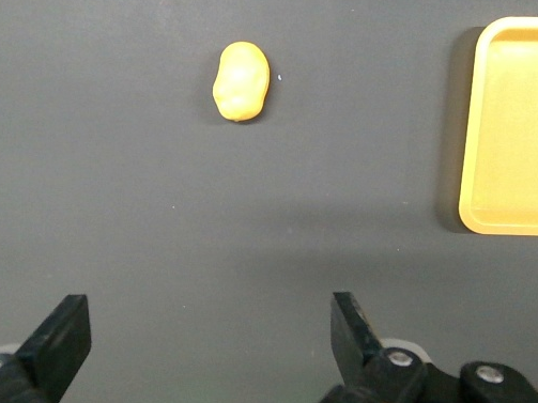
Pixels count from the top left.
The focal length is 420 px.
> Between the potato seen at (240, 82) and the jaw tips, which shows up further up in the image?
the potato seen at (240, 82)
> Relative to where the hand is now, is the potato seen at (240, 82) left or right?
right
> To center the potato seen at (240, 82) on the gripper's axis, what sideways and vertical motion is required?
right 13 mm; up 128 mm
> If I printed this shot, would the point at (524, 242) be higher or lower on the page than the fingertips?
higher
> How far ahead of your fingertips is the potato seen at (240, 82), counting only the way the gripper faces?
332 mm
